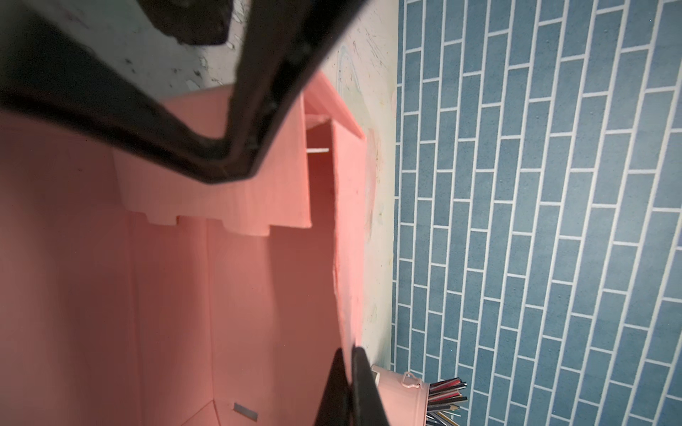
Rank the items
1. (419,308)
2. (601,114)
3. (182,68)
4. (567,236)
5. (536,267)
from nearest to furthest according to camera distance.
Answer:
(182,68)
(601,114)
(567,236)
(536,267)
(419,308)

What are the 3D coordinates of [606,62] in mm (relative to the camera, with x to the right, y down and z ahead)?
(471, -251, 425)

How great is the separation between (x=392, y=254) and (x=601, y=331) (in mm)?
451

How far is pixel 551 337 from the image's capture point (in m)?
0.517

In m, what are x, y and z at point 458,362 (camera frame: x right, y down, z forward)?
(0.312, 0.371, 0.616)

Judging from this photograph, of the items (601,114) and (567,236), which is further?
(567,236)

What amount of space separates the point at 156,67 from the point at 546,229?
2.123 feet

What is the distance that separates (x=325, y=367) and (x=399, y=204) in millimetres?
535

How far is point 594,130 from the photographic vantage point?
1.454 ft

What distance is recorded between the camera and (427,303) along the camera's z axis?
0.630 meters

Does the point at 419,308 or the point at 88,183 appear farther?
the point at 419,308

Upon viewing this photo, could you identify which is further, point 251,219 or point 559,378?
point 559,378

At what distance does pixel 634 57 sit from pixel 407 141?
39.3 centimetres

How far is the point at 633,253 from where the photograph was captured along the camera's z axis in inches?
17.37

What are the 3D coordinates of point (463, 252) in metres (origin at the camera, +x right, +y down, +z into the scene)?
(0.297, 0.090, 0.570)

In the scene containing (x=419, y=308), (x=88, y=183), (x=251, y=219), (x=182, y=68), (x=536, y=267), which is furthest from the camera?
(x=419, y=308)

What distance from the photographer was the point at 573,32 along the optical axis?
0.438 m

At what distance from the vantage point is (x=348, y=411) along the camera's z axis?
65mm

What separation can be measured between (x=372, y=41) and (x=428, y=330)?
0.637 m

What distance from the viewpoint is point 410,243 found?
2.053 feet

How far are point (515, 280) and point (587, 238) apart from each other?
15.2 centimetres

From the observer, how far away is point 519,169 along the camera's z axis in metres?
0.500

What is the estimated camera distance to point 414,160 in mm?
592
